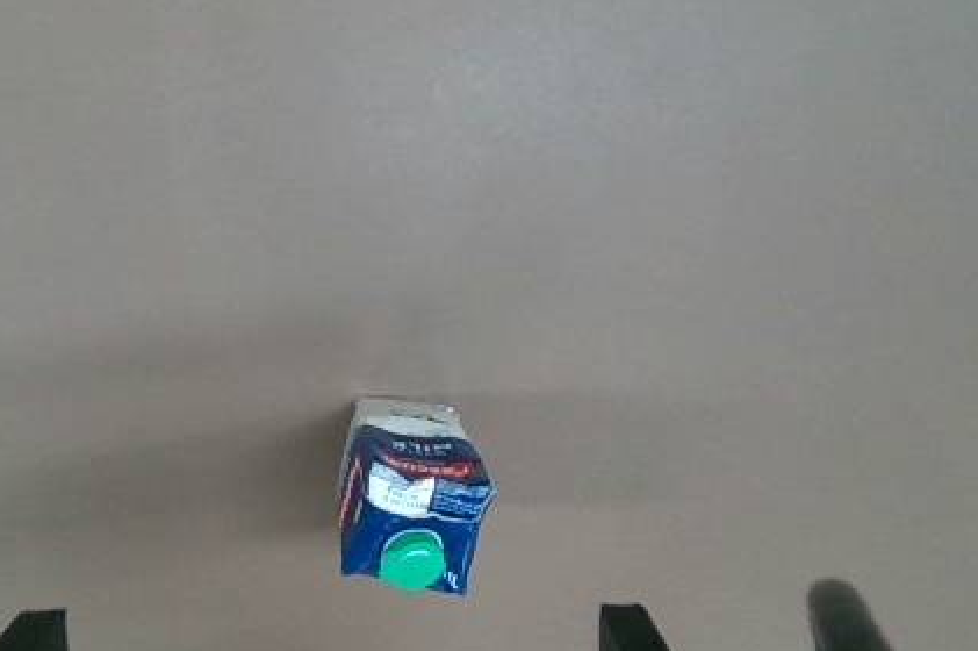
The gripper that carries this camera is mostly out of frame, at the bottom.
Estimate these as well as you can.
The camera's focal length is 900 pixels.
Operator: Say how far the tool tip is from the milk at pixel (414, 501). I need it in inches. Round it.
Robot: 12
